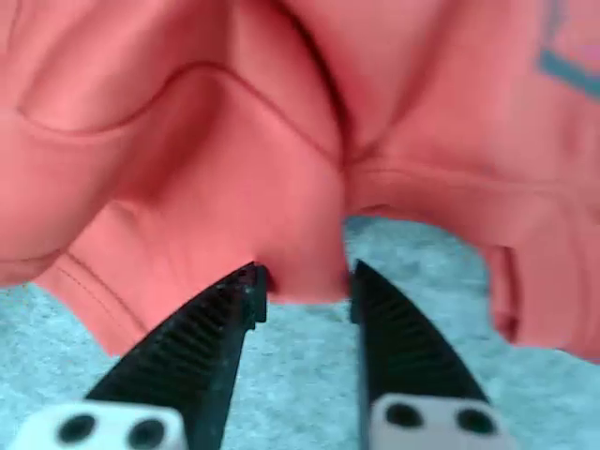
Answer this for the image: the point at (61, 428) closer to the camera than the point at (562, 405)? Yes
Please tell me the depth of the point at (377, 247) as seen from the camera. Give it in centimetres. 17.0
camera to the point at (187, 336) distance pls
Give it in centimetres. 9.8
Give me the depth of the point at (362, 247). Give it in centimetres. 17.1
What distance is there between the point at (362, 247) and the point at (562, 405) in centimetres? 13.5
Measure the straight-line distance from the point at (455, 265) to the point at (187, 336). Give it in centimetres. 11.5
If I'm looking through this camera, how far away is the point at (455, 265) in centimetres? 17.1
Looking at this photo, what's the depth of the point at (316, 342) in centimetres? 19.1
